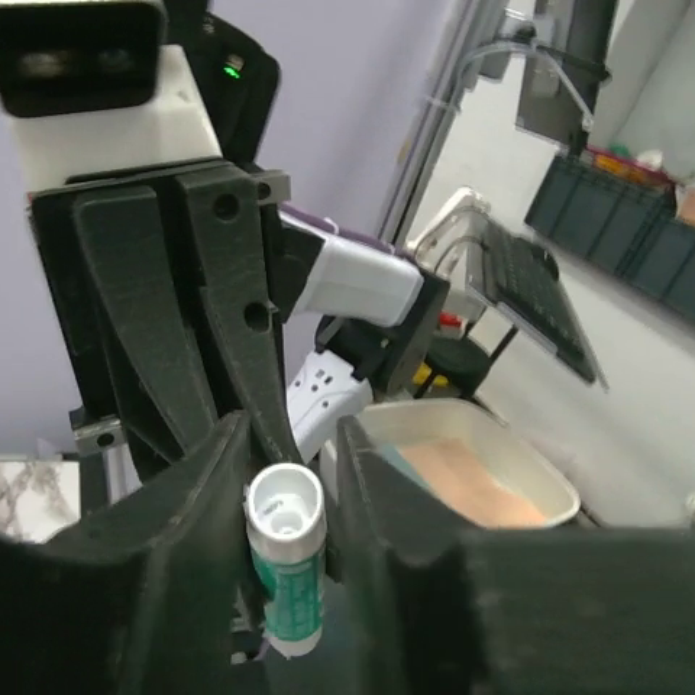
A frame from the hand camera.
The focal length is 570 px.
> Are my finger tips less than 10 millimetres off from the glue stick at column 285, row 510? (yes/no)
No.
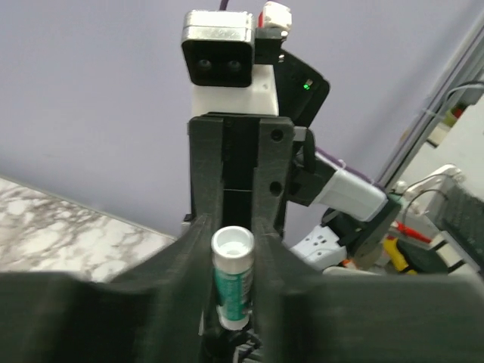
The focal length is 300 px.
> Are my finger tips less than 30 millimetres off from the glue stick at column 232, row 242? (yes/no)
Yes.
